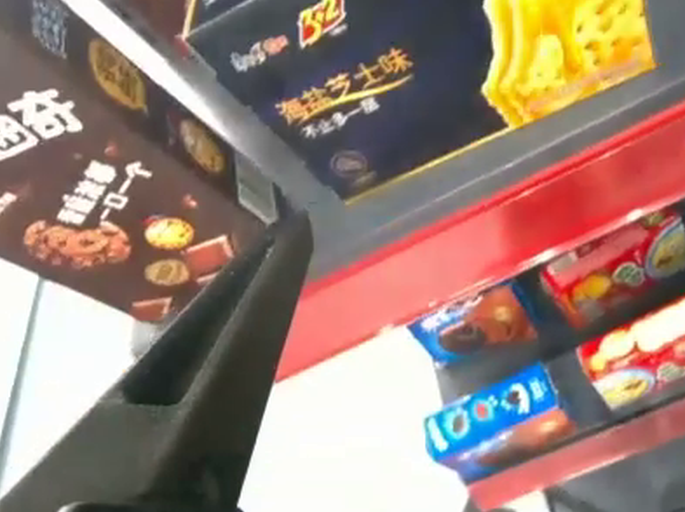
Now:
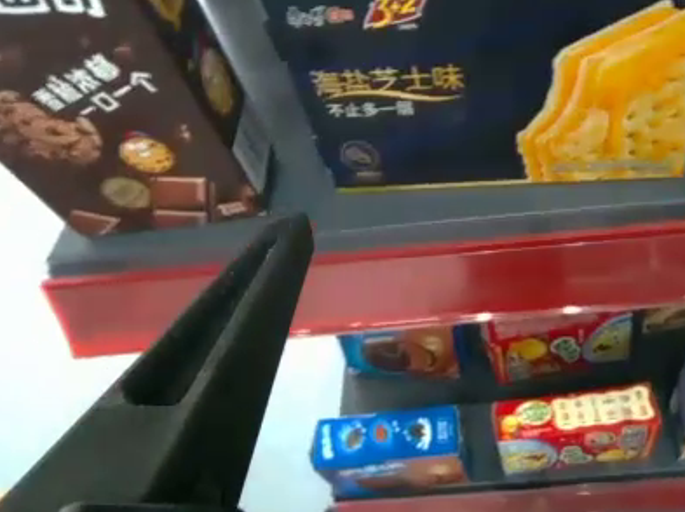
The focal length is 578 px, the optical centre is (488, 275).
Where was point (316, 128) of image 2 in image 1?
[301, 154]
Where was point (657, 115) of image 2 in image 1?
[605, 17]
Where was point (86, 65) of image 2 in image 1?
[87, 175]
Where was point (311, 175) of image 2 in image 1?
[315, 197]
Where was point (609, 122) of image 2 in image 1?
[561, 43]
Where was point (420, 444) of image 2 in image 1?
[521, 409]
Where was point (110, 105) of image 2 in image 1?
[120, 202]
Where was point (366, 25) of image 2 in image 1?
[303, 43]
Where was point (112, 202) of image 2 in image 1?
[159, 285]
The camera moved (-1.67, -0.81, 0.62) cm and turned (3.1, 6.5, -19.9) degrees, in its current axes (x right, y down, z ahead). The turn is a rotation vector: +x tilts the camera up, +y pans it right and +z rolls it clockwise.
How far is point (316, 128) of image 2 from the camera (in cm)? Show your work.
Match in image 1: (301, 154)
Lens distortion: small
With the camera's turn undone = (301, 154) rotated by (-3.1, -6.5, 19.9) degrees = (279, 113)
Shift in x = 279 - 316 = -37 px
Pixels from centre = 279 - 488 = -209 px
Depth = (focal length * move right - pixels from centre * move ahead) / shift = (578 * (-1.67) - (-209) * 0.62) / (-37) = (-965.26 - (-129.58)) / (-37) = -835.68 / (-37) = 22.6 cm
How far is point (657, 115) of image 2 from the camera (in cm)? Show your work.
Match in image 1: (605, 17)
Lens distortion: small
With the camera's turn undone = (605, 17) rotated by (-3.1, -6.5, 19.9) degrees = (609, 100)
Shift in x = 609 - 657 = -48 px
Pixels from centre = 609 - 488 = 121 px
Depth = (focal length * move right - pixels from centre * move ahead) / shift = (578 * (-1.67) - 121 * 0.62) / (-48) = (-965.26 - 75.02) / (-48) = -1040.28 / (-48) = 21.7 cm
